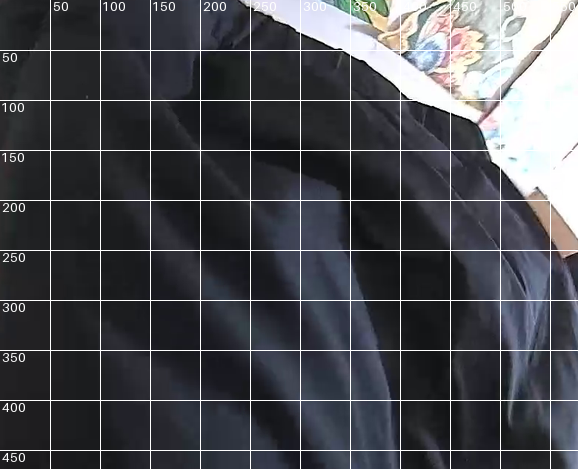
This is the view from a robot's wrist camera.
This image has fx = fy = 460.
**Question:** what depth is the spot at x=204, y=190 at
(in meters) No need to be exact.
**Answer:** 0.10 meters

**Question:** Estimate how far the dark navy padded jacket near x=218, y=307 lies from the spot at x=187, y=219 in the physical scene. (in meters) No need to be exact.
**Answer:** 0.02 meters

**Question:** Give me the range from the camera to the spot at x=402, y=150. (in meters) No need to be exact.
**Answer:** 0.15 meters

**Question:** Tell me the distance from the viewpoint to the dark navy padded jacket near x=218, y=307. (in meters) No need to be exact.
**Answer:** 0.09 meters

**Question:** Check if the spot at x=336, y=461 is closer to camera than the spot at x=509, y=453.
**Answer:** Yes

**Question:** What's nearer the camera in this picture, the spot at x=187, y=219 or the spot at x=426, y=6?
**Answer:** The spot at x=187, y=219

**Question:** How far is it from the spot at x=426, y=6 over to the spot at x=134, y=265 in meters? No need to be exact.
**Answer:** 0.52 meters

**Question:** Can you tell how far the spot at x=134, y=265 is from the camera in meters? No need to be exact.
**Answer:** 0.09 meters

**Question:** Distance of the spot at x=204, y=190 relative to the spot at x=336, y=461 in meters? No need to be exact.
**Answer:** 0.07 meters

